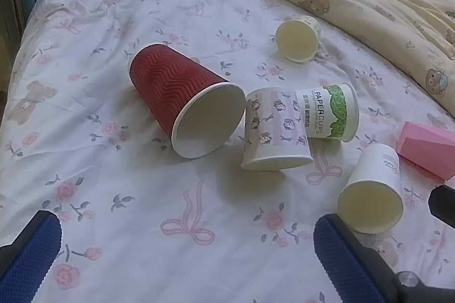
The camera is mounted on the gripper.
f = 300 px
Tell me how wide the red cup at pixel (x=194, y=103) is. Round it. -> approx. 7 cm
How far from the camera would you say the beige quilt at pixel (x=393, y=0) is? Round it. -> approx. 55 cm
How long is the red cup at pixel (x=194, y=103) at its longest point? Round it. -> approx. 13 cm
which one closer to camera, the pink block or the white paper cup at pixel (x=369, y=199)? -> the white paper cup
